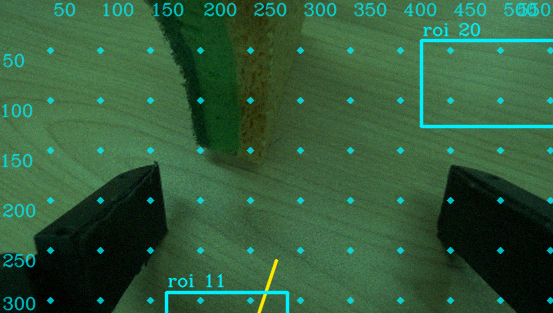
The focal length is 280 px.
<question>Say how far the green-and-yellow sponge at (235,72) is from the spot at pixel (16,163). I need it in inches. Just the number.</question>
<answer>3.9</answer>
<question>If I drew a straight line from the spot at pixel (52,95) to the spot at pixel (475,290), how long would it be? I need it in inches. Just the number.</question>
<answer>6.9</answer>
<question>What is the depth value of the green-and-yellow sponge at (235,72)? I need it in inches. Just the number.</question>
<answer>2.7</answer>
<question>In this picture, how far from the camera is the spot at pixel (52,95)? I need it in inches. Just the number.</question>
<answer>4.8</answer>
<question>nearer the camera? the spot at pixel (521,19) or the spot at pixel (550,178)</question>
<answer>spot at pixel (550,178)</answer>
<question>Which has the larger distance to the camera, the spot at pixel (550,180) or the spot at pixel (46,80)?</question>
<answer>spot at pixel (46,80)</answer>
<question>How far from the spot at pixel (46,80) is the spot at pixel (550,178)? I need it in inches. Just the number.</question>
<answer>8.2</answer>
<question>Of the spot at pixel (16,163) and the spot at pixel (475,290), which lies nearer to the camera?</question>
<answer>spot at pixel (475,290)</answer>
